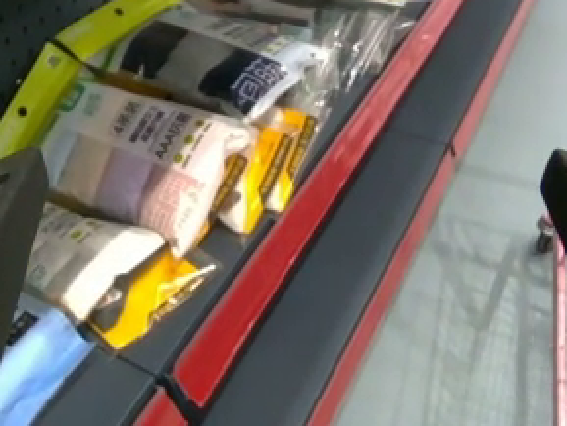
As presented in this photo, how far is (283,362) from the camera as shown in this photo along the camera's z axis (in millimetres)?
945

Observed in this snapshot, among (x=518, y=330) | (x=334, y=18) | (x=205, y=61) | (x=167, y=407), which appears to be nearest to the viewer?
(x=167, y=407)

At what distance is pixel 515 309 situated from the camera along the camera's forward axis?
1188 millimetres

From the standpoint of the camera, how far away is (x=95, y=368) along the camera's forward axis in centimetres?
48.3

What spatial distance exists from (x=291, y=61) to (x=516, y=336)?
0.76m

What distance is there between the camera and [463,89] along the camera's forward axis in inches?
55.55

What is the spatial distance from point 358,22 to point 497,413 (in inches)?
25.77

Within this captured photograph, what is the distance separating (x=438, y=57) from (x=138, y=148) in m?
1.07

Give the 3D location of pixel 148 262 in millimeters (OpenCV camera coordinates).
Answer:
(-113, 41, 534)

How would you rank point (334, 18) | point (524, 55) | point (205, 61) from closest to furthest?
point (205, 61)
point (334, 18)
point (524, 55)

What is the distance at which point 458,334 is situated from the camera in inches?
44.96

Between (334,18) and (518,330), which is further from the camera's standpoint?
(518,330)

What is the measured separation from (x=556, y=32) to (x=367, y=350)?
1231mm

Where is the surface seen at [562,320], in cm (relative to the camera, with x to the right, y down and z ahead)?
(42.7, 16.6, 102.3)

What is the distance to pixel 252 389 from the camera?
913 millimetres

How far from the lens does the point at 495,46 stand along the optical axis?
153.5cm

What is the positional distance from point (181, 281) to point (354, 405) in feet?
1.91

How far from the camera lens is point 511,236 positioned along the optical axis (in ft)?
4.28

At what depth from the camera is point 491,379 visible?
3.565 ft

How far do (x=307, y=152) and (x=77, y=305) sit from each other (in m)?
0.26

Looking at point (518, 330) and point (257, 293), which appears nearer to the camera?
point (257, 293)

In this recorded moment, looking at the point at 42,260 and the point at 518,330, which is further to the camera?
the point at 518,330

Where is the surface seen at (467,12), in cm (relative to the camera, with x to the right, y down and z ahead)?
(45.5, -49.6, 161.7)
